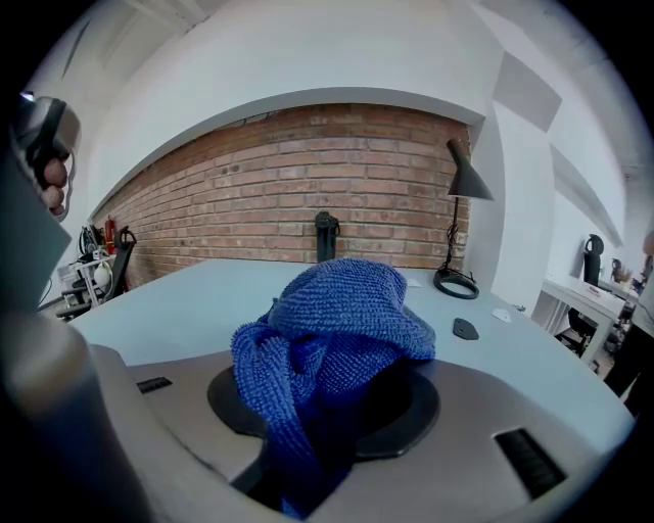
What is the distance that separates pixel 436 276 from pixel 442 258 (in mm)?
182

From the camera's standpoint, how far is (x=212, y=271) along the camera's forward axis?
55.1 centimetres

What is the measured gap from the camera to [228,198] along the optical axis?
647 mm

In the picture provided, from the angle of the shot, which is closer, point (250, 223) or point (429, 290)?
point (429, 290)

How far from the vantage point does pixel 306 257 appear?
2.194 feet

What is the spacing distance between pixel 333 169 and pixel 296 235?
0.312 meters

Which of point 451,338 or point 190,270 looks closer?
point 451,338

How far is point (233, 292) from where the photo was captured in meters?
0.390

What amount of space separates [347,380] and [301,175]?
66.9 cm

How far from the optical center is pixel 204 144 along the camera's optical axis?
583 mm

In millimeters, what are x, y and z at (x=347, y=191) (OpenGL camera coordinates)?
(81, 273, -576)

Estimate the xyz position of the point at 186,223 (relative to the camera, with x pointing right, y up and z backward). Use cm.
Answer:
(-83.1, 22.0, -71.0)

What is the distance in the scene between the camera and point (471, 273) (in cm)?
44.1

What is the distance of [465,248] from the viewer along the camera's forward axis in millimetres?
567

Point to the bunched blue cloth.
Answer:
[342, 307]

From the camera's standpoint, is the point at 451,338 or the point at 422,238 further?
the point at 422,238

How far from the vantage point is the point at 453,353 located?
185 millimetres

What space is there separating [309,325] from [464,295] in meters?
0.485
